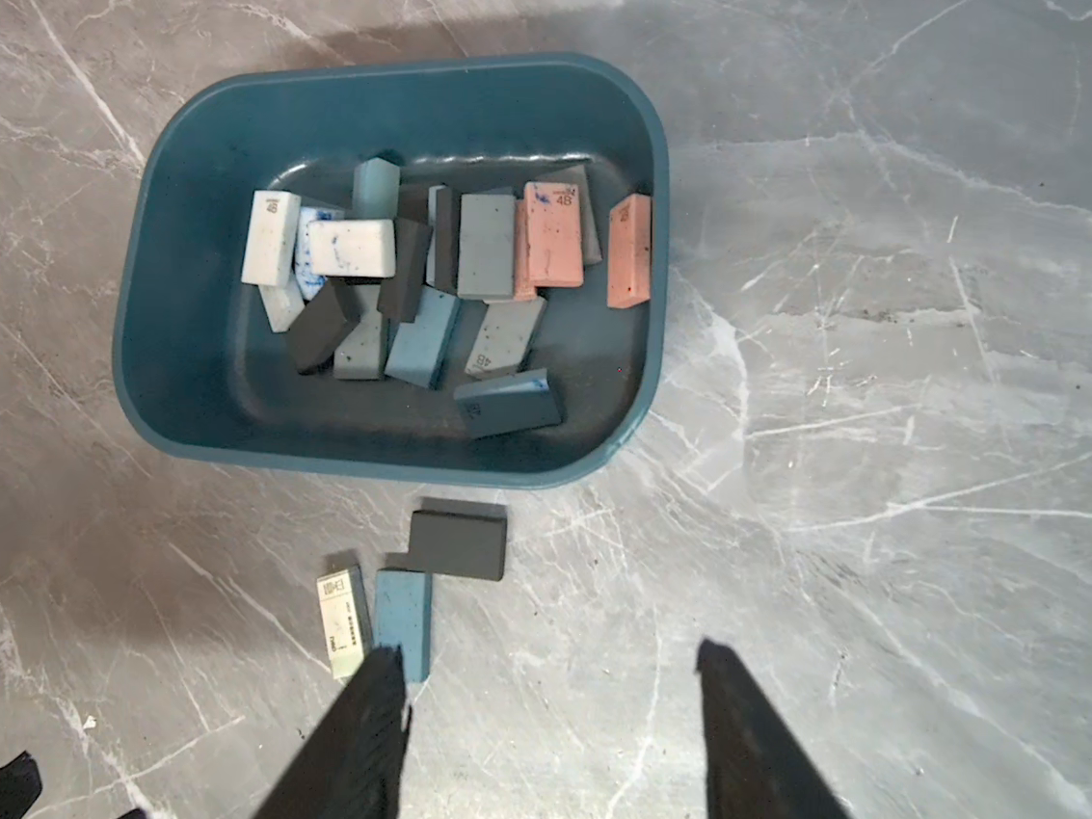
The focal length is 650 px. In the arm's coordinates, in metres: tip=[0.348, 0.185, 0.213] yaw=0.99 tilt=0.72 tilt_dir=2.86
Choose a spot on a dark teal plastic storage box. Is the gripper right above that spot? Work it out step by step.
Dark teal plastic storage box: at (478, 124)
Where the gripper would land: (667, 543)
Offset right in the image ~ -0.082 m
Offset up in the image ~ 0.180 m
Image right, in the arm's axes = (cos(yaw), sin(yaw)) = (cos(0.99), sin(0.99)) = (0.549, 0.836)
Image up, in the arm's axes = (-sin(yaw), cos(yaw)) = (-0.836, 0.549)
Move = offset right * image right + offset up * image up = -0.082 * (0.549, 0.836) + 0.180 * (-0.836, 0.549) = (-0.195, 0.030) m
New position = tip + move = (0.348, 0.185) + (-0.195, 0.030) = (0.153, 0.215) m
Distance to move = sqrt((-0.195)**2 + 0.030**2) = 0.197 m
Lined up (within 0.02 m)? 0.197 >= 0.02, so no
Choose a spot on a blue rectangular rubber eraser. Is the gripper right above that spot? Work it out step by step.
Blue rectangular rubber eraser: at (401, 614)
Where the gripper would land: (667, 543)
Offset right in the image ~ -0.119 m
Offset up in the image ~ -0.032 m
Image right, in the arm's axes = (cos(yaw), sin(yaw)) = (cos(0.99), sin(0.99)) = (0.549, 0.836)
Image up, in the arm's axes = (-sin(yaw), cos(yaw)) = (-0.836, 0.549)
Move = offset right * image right + offset up * image up = -0.119 * (0.549, 0.836) + (-0.032) * (-0.836, 0.549) = (-0.039, -0.117) m
New position = tip + move = (0.348, 0.185) + (-0.039, -0.117) = (0.309, 0.068) m
Distance to move = sqrt((-0.039)**2 + (-0.117)**2) = 0.123 m
Lined up (within 0.02 m)? 0.123 >= 0.02, so no
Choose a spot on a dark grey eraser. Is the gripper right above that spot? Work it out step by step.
Dark grey eraser: at (331, 317)
Where the gripper would land: (667, 543)
Offset right in the image ~ -0.154 m
Offset up in the image ~ 0.095 m
Image right, in the arm's axes = (cos(yaw), sin(yaw)) = (cos(0.99), sin(0.99)) = (0.549, 0.836)
Image up, in the arm's axes = (-sin(yaw), cos(yaw)) = (-0.836, 0.549)
Move = offset right * image right + offset up * image up = -0.154 * (0.549, 0.836) + 0.095 * (-0.836, 0.549) = (-0.164, -0.077) m
New position = tip + move = (0.348, 0.185) + (-0.164, -0.077) = (0.184, 0.108) m
Distance to move = sqrt((-0.164)**2 + (-0.077)**2) = 0.181 m
Lined up (within 0.02 m)? 0.181 >= 0.02, so no
